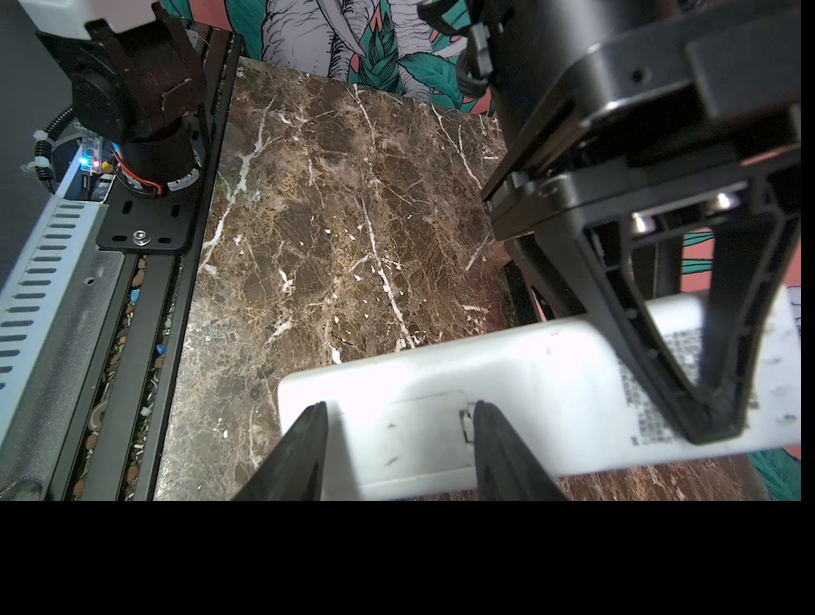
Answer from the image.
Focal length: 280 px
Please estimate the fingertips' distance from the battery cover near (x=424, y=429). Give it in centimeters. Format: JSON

{"result_cm": 1.3}

